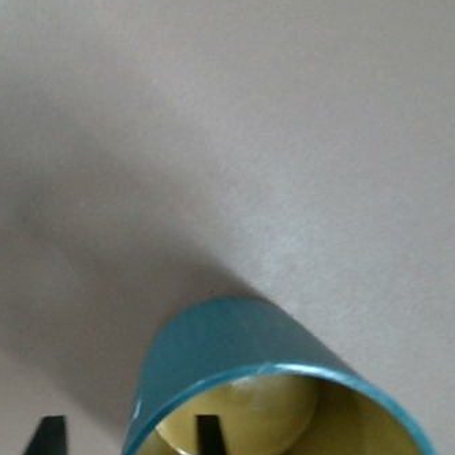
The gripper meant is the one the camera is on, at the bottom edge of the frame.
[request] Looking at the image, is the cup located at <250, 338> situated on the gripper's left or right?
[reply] right
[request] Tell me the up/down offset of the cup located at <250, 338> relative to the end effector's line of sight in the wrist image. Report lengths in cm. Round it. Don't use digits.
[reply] four centimetres up
